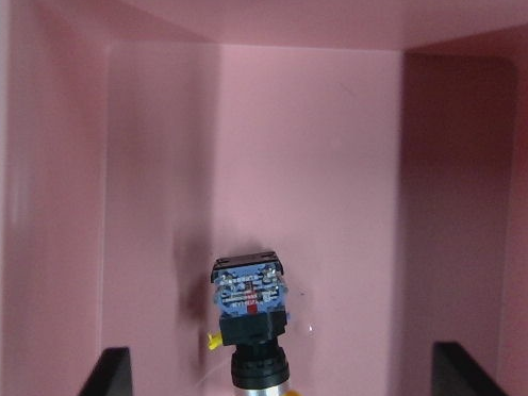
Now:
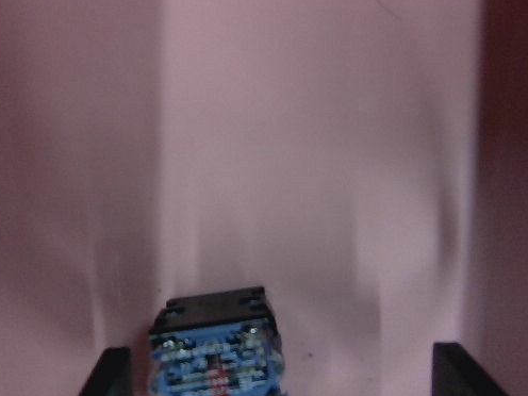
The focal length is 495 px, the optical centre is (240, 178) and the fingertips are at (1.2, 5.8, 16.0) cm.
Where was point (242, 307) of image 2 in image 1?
[263, 258]
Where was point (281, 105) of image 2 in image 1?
[286, 144]
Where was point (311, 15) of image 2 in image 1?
[303, 92]
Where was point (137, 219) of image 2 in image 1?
[200, 211]
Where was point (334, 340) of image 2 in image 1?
[316, 285]
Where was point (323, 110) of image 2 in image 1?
[310, 146]
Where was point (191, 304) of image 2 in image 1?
[232, 259]
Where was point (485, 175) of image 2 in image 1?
[404, 184]
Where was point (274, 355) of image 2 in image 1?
[282, 282]
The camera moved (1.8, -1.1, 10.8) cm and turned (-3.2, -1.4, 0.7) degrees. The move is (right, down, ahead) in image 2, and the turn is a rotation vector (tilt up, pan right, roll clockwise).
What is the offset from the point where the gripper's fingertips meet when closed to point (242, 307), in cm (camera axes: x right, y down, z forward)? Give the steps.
Match in image 1: (263, 258)
Lens distortion: small
With the camera's turn undone = (263, 258) rotated by (3.2, 1.4, -0.7) degrees = (276, 230)
Disparity in y = 230 - 307 = -77 px
Pixels from centre = 230 - 178 = 52 px
Depth = (focal length * move down - pixels from centre * move ahead) / disparity = (495 * (-1.1) - 52 * 10.8) / (-77) = (-544.5 - 561.6) / (-77) = -1106.1 / (-77) = 14.4 cm
Right of the camera = (x - centre x) * depth / focal length = (242 - 240) * 14.4 / 495 = 0.1 cm
Down from the camera = (y - centre y) * depth / focal length = (307 - 178) * 14.4 / 495 = 3.8 cm
From the fingertips = (right, down, depth) - fingertips = (0.1, 3.8, 14.4) - (1.2, 5.8, 16.0) = (-1.1, -2.0, -1.6) cm
Between the fingers? no
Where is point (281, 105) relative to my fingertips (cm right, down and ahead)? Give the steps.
Match in image 1: (286, 144)
Lens distortion: small, but the shift is too small to rely on once the turn is undone
Estimated depth: about 15.4 cm
Right of the camera = (x - centre x) * depth / focal length = (281 - 240) * 15.4 / 495 = 1.3 cm
Down from the camera = (y - centre y) * depth / focal length = (105 - 178) * 15.4 / 495 = -2.3 cm
From the fingertips = (right, down, depth) - fingertips = (1.3, -2.3, 15.4) - (1.2, 5.8, 16.0) = (0.1, -8.1, -0.6) cm
Between the fingers? no
